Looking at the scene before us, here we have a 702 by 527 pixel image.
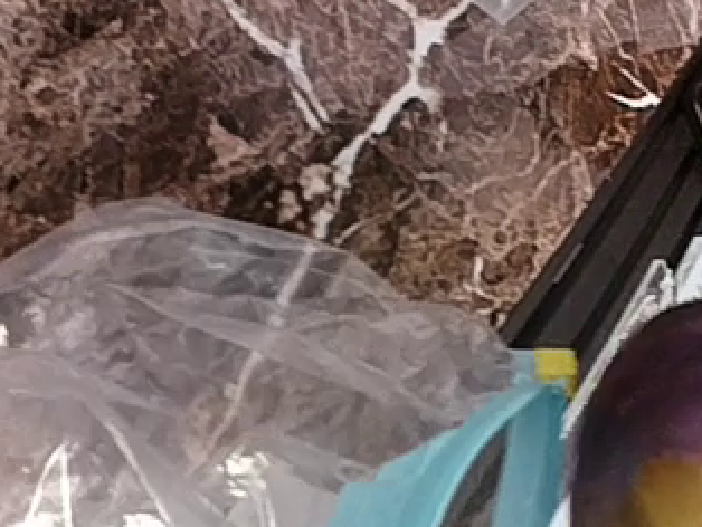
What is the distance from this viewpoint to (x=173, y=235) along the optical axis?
0.711ft

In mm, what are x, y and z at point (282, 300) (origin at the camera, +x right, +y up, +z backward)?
(-21, -11, -231)

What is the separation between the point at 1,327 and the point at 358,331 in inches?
4.27

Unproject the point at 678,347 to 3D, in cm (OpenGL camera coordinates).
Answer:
(5.8, -1.4, -12.6)

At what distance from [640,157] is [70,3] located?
0.979 ft

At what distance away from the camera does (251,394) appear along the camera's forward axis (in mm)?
217

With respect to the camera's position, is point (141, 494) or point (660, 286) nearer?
point (141, 494)

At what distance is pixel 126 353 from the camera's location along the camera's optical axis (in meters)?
0.203

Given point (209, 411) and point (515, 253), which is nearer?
point (209, 411)

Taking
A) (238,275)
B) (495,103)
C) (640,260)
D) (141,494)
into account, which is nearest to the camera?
(141,494)

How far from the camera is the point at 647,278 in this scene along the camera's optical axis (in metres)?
0.379

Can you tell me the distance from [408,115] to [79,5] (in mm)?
126

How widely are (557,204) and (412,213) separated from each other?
0.091 meters

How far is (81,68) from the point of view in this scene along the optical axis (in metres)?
0.201

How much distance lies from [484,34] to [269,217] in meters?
0.136

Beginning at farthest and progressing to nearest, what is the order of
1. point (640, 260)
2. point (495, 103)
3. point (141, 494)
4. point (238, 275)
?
point (640, 260) > point (495, 103) > point (238, 275) > point (141, 494)

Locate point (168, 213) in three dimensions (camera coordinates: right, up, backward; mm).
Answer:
(-52, 15, -216)

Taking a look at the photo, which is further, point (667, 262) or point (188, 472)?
point (667, 262)

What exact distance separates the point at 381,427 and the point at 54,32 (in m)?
0.151

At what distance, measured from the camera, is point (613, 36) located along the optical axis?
37.8 centimetres

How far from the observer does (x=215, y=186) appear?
22.7 centimetres

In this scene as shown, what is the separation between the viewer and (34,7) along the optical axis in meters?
0.193

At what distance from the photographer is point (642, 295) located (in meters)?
0.372
